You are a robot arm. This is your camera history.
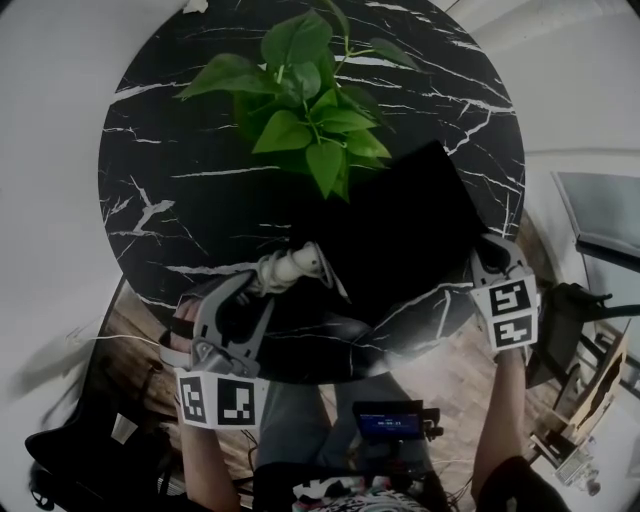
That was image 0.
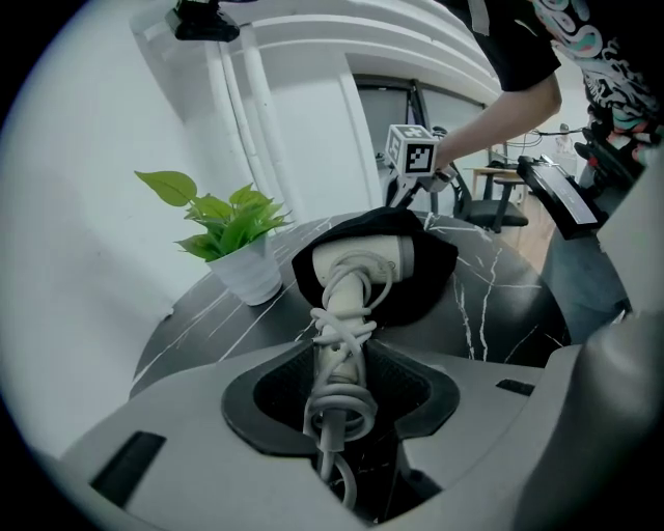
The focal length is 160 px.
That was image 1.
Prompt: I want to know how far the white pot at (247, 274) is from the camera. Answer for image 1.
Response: 0.201 m

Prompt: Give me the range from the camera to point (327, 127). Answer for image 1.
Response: 0.816 m

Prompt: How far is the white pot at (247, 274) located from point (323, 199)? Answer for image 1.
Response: 0.921 m

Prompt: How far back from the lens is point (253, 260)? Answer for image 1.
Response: 0.199 m

